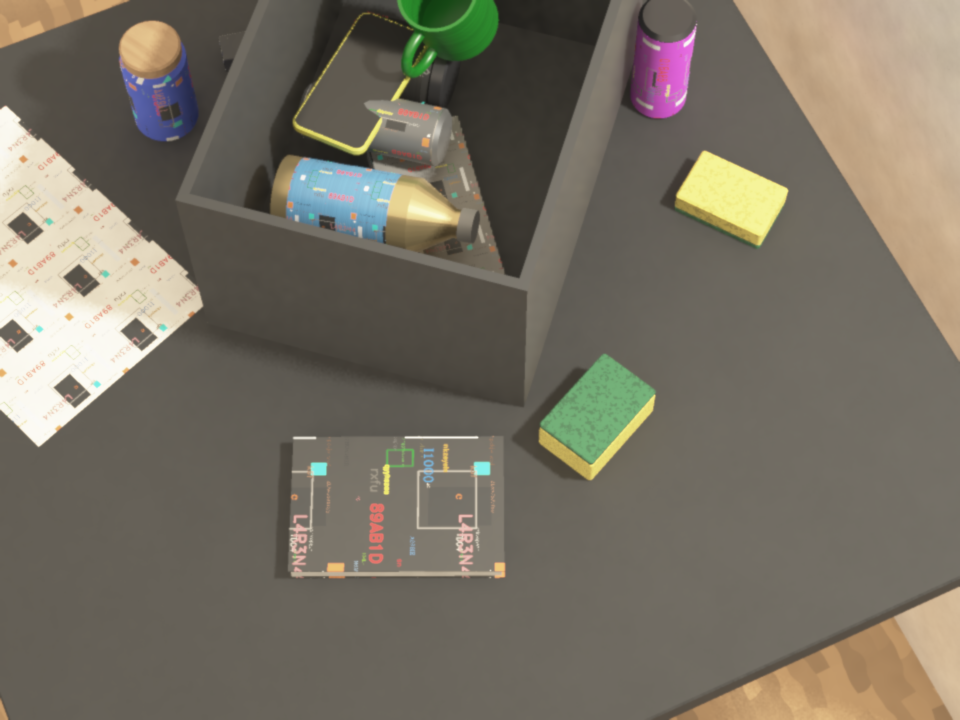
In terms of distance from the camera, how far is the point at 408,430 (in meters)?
1.903

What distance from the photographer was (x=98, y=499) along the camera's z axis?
1.875 metres

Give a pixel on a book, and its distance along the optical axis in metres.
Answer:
[397, 507], 1.853 metres

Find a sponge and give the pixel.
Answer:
[596, 416]

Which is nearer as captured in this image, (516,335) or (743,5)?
(516,335)

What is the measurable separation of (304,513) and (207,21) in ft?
1.771

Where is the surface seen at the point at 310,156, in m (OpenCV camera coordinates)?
(-0.160, -0.193, 2.027)

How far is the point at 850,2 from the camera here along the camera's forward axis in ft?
6.719

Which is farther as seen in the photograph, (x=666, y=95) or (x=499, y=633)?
(x=666, y=95)

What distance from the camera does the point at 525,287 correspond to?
171.6 cm

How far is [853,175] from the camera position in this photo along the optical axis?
220.9 cm

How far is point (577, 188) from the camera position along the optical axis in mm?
1879

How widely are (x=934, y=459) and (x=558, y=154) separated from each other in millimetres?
453

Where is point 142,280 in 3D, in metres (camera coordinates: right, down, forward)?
(-0.311, -0.073, 1.971)

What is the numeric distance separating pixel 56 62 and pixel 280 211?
333mm

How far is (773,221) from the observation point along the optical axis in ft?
6.527

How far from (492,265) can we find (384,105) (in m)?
0.176

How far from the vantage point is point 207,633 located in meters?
1.820

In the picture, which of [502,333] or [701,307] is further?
[701,307]
